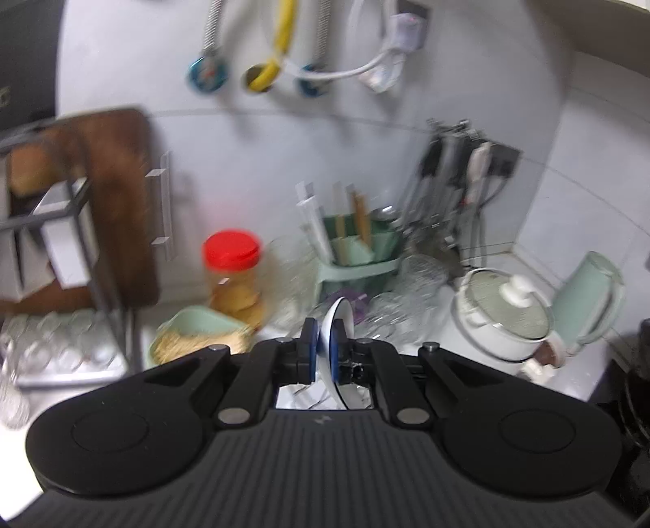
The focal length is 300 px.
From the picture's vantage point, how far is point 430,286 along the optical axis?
0.47 meters

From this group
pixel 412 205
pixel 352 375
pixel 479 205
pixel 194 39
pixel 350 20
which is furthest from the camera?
pixel 479 205

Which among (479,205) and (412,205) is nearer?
(412,205)

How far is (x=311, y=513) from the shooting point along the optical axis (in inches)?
1.38

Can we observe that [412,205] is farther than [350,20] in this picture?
Yes

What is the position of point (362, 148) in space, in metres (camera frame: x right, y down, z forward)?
(0.068, -0.191, 0.505)

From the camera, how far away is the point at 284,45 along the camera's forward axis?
310 mm

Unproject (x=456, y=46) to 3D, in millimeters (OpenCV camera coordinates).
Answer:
(256, -407, 442)

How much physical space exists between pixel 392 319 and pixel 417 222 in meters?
0.28

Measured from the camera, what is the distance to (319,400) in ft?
1.39

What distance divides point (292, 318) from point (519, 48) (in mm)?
790

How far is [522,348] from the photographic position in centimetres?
34.8

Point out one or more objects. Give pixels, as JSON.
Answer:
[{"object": "white spoon", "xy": [326, 338]}]

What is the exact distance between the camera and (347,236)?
53.1cm

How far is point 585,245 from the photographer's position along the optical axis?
684 millimetres

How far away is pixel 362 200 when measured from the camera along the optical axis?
45.6cm

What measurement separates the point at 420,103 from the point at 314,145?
0.22 meters

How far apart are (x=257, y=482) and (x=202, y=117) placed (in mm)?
438
